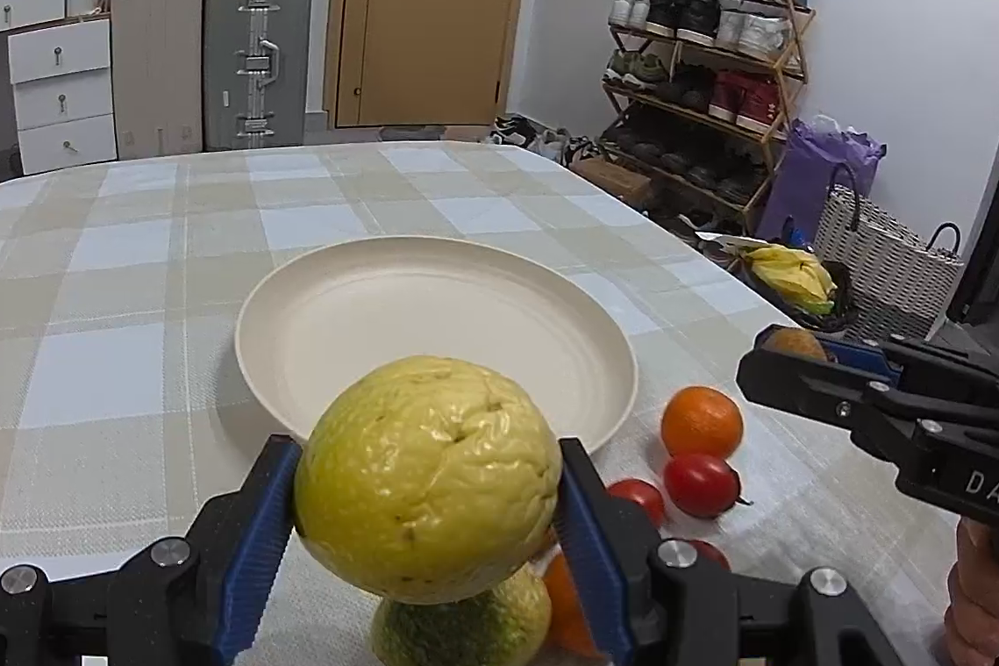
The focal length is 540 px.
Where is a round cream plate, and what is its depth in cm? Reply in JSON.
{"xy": [350, 318], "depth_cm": 29.8}
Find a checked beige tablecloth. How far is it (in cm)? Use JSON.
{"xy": [87, 301], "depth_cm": 29.0}
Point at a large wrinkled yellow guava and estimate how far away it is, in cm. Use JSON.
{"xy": [429, 468], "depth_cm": 8.3}
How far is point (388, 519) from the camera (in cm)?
8.1
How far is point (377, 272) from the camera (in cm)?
33.9
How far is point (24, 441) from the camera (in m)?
0.191
